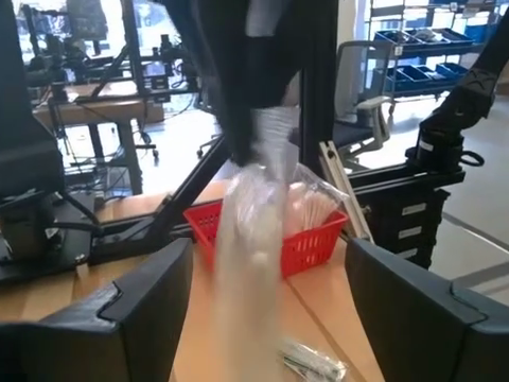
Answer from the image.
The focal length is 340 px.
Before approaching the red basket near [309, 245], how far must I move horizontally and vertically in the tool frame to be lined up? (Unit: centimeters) 5.7 to the right / 11.9 down
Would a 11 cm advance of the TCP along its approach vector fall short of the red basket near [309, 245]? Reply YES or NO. YES
